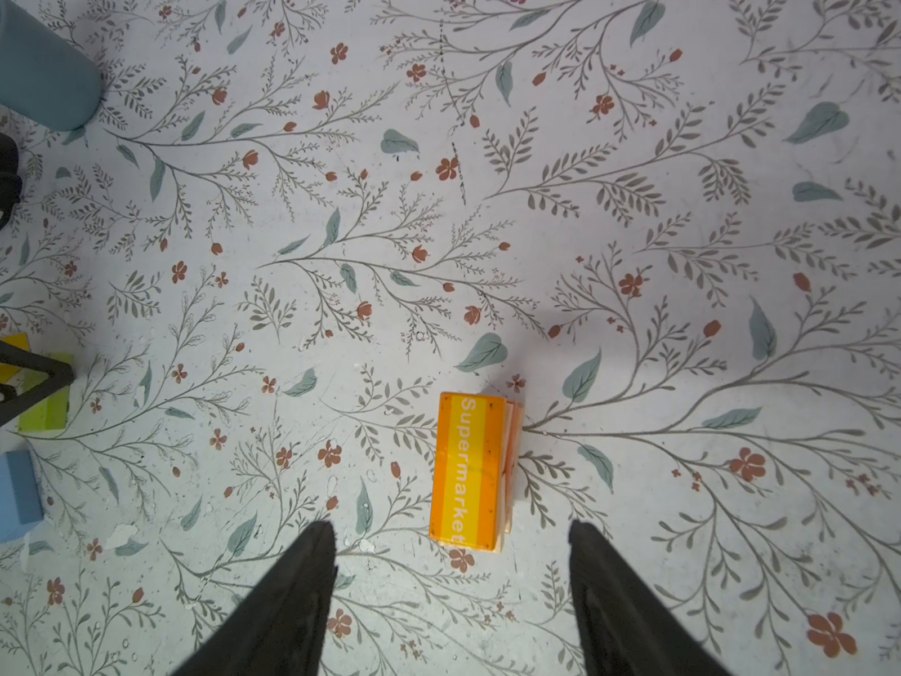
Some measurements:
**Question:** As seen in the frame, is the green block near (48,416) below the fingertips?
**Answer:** No.

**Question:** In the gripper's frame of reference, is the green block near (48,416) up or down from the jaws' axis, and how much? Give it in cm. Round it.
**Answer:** 11 cm down.

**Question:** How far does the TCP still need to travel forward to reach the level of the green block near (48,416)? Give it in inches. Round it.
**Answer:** 7 in.

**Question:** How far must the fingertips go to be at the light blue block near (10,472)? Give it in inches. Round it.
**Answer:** 17 in.

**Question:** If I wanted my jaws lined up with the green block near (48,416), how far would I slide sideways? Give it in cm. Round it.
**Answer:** 33 cm left.

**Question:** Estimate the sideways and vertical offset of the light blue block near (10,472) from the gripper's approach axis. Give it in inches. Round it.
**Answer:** 14 in left / 6 in down.

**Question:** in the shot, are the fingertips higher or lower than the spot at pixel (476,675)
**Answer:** Higher.

